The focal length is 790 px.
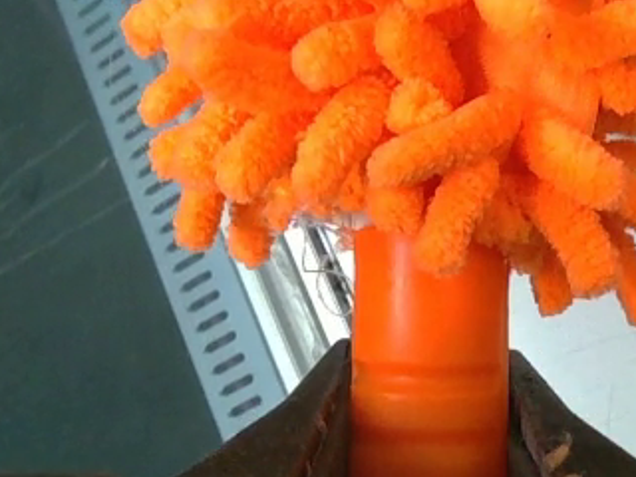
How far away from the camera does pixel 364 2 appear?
0.102 metres

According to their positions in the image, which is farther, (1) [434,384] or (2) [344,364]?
(2) [344,364]

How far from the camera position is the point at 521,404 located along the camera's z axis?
108 mm

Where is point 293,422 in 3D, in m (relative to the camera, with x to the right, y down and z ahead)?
(-0.003, 0.024, 0.103)

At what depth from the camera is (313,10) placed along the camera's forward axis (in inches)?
4.06

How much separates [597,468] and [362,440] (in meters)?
0.037

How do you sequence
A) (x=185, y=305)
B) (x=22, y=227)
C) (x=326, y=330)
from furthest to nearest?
(x=22, y=227)
(x=185, y=305)
(x=326, y=330)

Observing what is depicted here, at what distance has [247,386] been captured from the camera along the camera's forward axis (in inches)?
15.09

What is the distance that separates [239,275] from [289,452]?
0.992ft

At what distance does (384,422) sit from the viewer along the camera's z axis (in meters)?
0.109

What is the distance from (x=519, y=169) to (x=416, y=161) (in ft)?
0.055

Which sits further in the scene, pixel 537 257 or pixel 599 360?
pixel 599 360

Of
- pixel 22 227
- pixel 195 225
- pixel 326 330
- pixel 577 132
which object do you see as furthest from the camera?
pixel 22 227

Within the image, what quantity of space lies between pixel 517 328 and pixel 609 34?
0.247 metres

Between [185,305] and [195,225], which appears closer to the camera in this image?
[195,225]

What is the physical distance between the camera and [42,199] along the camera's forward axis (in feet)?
1.462

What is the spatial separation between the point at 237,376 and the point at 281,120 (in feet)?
0.965

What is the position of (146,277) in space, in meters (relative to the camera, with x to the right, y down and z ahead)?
(-0.085, 0.020, 0.414)

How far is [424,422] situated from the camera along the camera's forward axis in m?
0.108

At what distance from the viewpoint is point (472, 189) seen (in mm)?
98

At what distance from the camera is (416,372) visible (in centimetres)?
10.9

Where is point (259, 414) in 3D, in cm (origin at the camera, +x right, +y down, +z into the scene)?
(-2.7, 8.4, 37.9)

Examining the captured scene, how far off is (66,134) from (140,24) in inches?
13.68
